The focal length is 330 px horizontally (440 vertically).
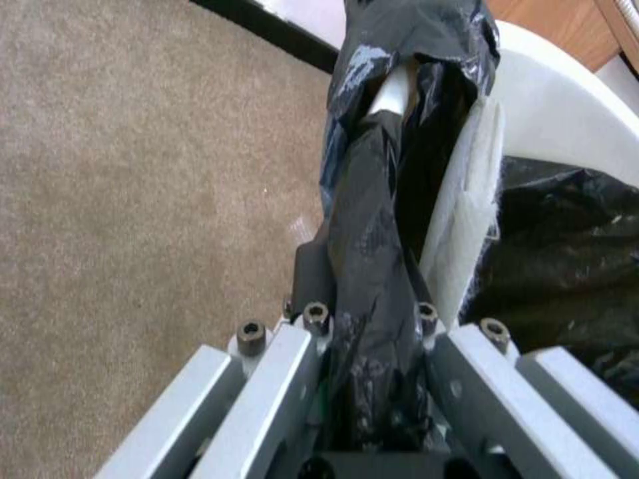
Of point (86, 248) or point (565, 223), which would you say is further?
point (86, 248)

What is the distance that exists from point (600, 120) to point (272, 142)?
0.52 metres

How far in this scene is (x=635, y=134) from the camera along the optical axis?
0.579 ft

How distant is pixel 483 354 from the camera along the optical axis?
80 millimetres

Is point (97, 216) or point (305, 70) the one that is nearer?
point (97, 216)

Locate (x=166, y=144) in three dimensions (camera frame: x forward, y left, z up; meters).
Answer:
(0.493, 0.231, 0.107)

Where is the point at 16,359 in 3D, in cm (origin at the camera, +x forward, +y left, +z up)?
(32.7, 30.6, -9.3)

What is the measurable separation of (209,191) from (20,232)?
22.5 centimetres

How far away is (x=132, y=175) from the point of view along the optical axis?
450 millimetres

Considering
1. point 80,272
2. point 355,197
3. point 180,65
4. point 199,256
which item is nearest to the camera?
point 355,197

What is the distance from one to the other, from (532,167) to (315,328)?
0.539 feet

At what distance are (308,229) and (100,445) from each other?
1.231 ft

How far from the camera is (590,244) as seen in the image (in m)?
0.18

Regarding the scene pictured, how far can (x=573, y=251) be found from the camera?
184 mm

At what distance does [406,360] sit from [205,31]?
65.2 centimetres

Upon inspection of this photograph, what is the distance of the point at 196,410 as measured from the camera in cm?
7.2

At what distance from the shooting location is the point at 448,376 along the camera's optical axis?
86 millimetres

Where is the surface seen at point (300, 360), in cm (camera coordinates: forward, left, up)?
(8.2, 0.4, -2.3)

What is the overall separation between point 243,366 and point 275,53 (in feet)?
2.29

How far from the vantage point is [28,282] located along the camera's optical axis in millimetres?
350

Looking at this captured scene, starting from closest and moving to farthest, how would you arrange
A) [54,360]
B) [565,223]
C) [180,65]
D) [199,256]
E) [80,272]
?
[565,223] → [54,360] → [80,272] → [199,256] → [180,65]

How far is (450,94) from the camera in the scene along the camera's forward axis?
12.4 cm

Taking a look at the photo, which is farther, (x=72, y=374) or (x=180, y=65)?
(x=180, y=65)
